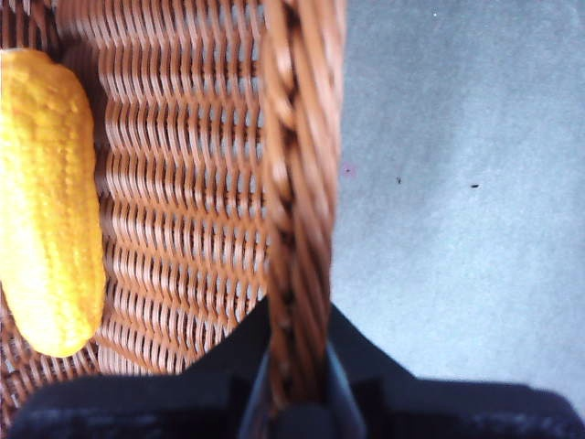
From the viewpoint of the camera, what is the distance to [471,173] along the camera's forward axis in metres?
0.30

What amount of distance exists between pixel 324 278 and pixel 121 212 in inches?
5.57

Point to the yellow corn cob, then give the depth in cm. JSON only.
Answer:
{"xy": [50, 196], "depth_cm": 18.4}

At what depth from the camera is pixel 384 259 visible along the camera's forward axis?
315mm

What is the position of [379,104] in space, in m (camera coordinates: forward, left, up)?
(0.296, -0.057, 0.081)

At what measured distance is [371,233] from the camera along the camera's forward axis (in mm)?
312

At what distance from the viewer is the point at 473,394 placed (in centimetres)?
5.7

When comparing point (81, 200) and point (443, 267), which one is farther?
point (443, 267)

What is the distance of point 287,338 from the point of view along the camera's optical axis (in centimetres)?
9.5

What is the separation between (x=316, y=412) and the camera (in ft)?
0.24

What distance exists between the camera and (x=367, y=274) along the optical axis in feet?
1.04

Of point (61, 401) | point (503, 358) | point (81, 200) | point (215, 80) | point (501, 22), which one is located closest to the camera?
point (61, 401)

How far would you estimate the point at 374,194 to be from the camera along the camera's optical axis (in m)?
0.31

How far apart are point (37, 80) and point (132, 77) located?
0.04 metres

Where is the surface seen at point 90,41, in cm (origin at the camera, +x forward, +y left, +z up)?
(19.6, 9.9, 8.4)

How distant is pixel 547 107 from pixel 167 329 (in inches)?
11.26

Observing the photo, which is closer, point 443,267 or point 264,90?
point 264,90

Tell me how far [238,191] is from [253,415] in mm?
113
